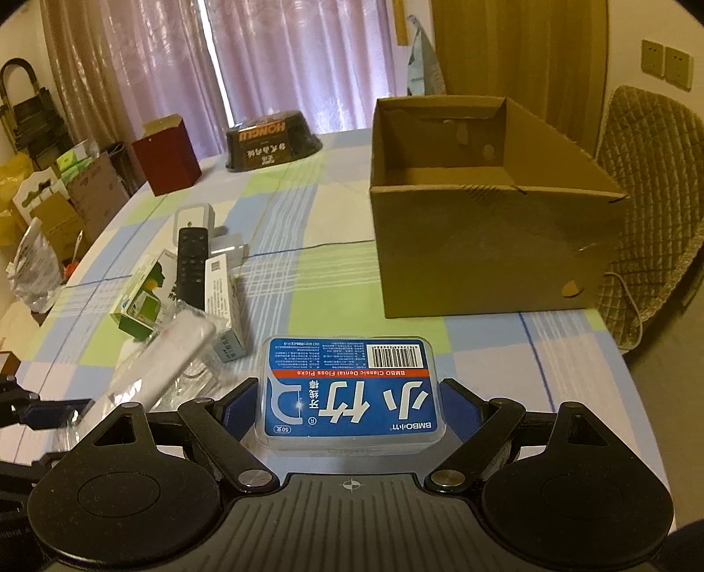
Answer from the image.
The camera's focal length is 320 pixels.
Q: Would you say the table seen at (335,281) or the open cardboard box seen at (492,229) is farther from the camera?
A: table
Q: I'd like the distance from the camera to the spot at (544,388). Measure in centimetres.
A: 22.6
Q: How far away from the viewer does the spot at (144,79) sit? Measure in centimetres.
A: 111.1
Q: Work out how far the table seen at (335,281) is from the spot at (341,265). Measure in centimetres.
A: 2.5
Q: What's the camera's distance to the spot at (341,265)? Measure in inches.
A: 14.3
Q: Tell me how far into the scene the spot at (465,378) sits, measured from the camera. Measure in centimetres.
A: 24.7
